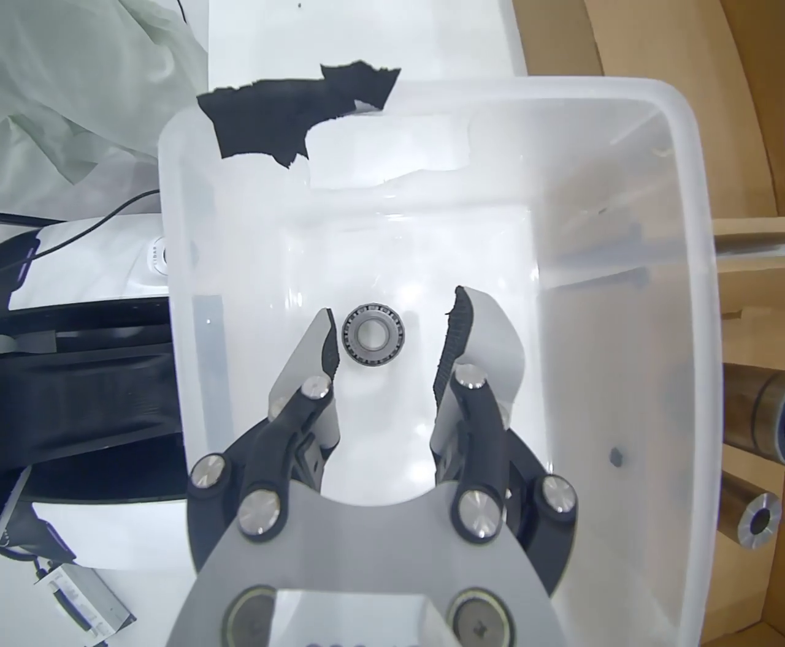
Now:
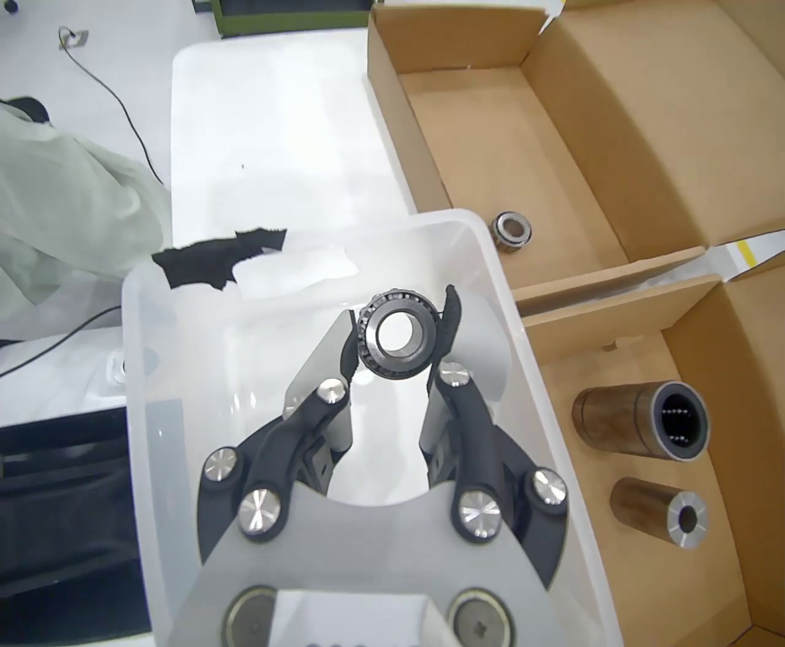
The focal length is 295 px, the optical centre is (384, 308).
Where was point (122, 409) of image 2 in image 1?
[165, 299]
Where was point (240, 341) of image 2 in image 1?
[297, 242]
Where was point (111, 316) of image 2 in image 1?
[151, 201]
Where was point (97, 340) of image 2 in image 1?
[137, 227]
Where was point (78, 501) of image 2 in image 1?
[126, 380]
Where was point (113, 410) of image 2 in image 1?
[156, 298]
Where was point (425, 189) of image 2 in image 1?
[562, 57]
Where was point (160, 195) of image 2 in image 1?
[197, 55]
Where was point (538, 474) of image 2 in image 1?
on the gripper
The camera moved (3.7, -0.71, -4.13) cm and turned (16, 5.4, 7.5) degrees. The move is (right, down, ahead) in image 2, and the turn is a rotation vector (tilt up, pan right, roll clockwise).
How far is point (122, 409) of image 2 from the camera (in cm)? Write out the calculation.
Match in image 1: (165, 299)
Lens distortion: too large to triangulate
Estimated depth ≈ 40.8 cm
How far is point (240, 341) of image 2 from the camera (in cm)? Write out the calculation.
Match in image 1: (297, 242)
Lens distortion: small
With the camera's turn undone = (297, 242) rotated by (-16, -5.4, -7.5) degrees = (265, 338)
Disparity in x = 265 − 240 = 25 px
Pixels from centre = 265 − 384 = -119 px
Depth = (focal length × move right − pixels from centre × move ahead) / disparity = (295 × 3.7 − (-119) × (-4.13)) / 25 = (1091.5 − 491.47) / 25 = 600.03 / 25 = 24.0 cm
